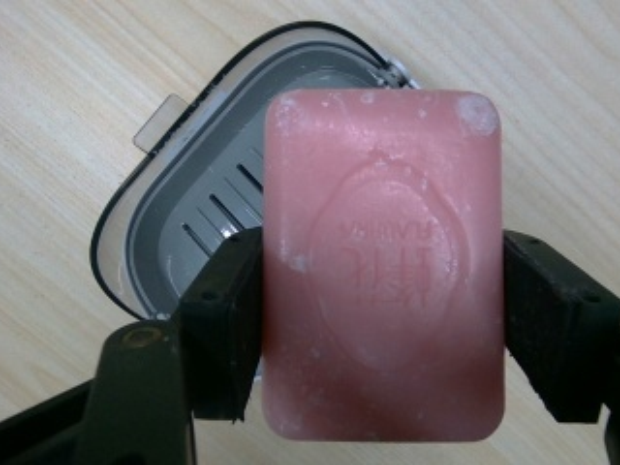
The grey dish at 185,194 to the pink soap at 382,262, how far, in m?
0.114 metres.

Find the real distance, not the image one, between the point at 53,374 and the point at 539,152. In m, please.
0.258 metres.

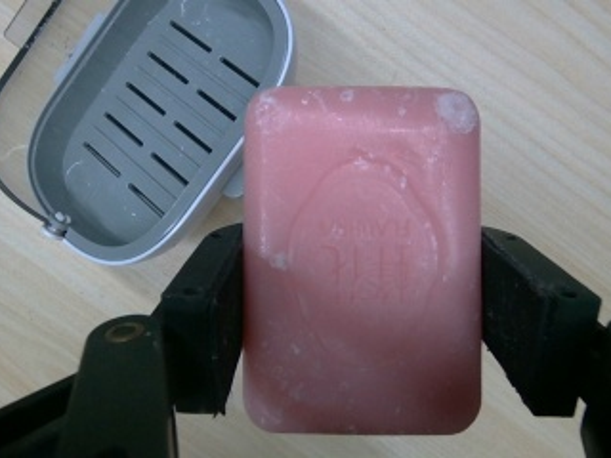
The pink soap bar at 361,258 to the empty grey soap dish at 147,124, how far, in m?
0.136 metres.

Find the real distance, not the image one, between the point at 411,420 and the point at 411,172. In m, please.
0.051 metres.

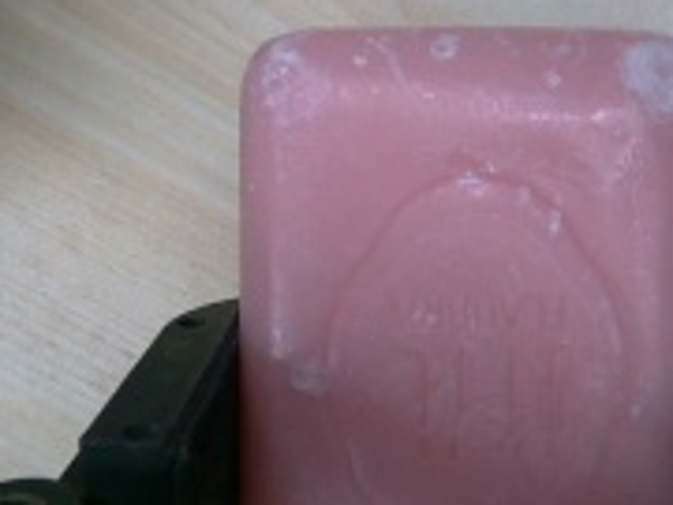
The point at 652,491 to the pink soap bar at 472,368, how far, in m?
0.023 metres.

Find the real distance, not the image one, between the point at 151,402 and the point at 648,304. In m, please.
0.050 metres.

